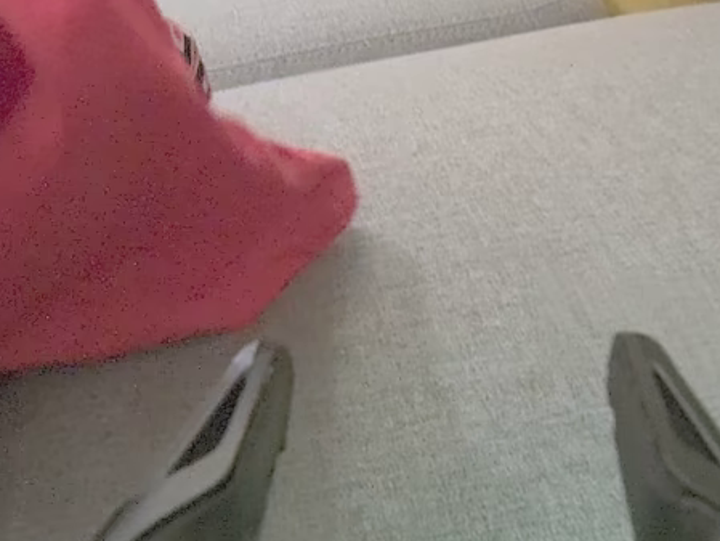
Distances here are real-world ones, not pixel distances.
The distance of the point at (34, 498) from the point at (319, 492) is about 2.9 inches.
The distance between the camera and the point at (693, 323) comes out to 8.4 inches.
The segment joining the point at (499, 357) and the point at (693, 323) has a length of 2.2 inches.
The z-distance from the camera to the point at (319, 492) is 7.5 inches.
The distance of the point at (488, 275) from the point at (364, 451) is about 2.9 inches.
